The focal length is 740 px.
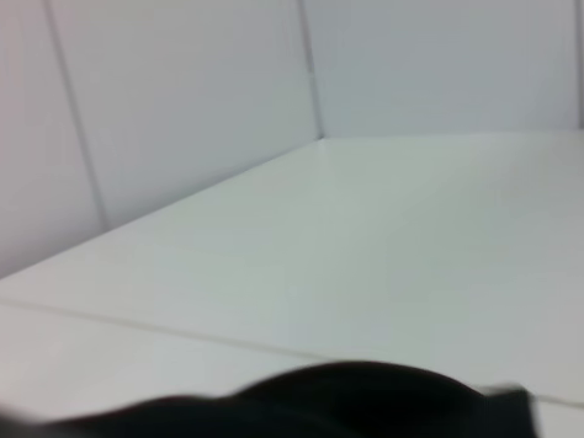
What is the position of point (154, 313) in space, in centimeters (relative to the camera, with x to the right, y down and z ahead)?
(-11.0, 7.6, 60.2)

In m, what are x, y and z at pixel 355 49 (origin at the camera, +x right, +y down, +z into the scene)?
(0.091, -0.242, 1.067)

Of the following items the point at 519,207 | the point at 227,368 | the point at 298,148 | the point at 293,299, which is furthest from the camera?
the point at 298,148

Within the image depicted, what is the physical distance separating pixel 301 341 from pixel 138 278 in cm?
24.7

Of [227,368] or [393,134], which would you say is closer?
[227,368]

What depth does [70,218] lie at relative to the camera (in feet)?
2.866

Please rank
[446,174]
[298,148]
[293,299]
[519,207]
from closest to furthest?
[293,299], [519,207], [446,174], [298,148]

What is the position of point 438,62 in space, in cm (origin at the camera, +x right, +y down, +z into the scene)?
(19.5, -21.0, 99.5)

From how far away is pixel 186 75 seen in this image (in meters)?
0.974

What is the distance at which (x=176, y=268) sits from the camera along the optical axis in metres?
0.703

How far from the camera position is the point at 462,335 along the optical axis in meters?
0.465

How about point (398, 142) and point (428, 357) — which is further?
point (398, 142)

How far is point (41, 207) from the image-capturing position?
84.7cm

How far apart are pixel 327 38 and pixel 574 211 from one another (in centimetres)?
54.9

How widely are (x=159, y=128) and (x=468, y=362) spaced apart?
0.618 meters

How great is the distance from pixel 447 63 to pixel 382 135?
6.07 inches

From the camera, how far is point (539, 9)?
0.891 meters

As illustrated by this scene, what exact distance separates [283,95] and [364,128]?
0.128 m

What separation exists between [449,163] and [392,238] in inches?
9.94

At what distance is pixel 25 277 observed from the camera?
768mm

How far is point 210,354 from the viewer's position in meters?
0.508

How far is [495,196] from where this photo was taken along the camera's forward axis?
73.0cm

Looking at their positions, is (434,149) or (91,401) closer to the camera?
(91,401)
